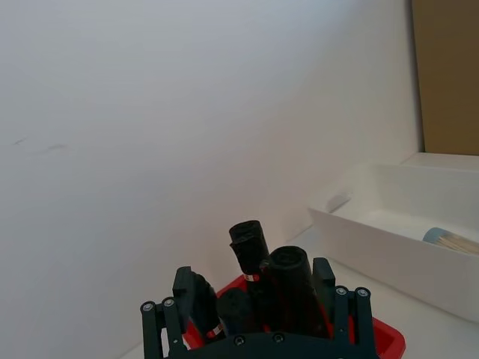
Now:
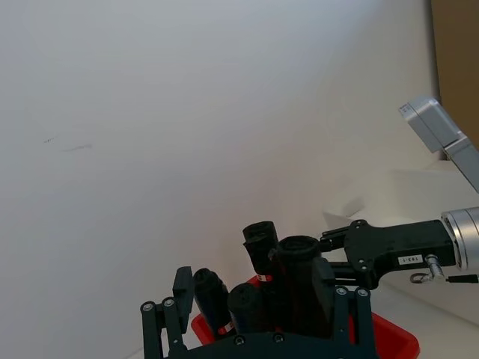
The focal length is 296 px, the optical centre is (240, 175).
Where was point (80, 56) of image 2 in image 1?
[50, 50]
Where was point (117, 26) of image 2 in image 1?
[91, 18]
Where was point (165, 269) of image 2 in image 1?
[150, 271]
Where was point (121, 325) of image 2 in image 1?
[105, 331]
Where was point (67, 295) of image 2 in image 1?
[46, 303]
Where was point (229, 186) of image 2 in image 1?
[213, 184]
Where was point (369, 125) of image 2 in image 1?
[351, 118]
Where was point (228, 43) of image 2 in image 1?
[209, 36]
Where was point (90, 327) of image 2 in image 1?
[73, 334]
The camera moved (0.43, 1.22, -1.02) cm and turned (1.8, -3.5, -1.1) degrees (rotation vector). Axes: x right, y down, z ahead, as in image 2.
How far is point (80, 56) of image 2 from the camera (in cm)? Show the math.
Same point in image 1: (50, 50)
Lens distortion: small
Without the rotation = (50, 50) rotated by (-1.8, 3.5, 1.1) degrees = (79, 62)
Parallax in y = 62 - 56 = 6 px, too small to triangulate
Depth ≈ 41.4 cm
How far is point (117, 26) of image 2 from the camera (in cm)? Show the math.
Same point in image 1: (91, 18)
Lens distortion: small
Without the rotation = (91, 18) rotated by (-1.8, 3.5, 1.1) degrees = (118, 31)
Parallax in y = 31 - 26 = 5 px, too small to triangulate
Depth ≈ 43.2 cm
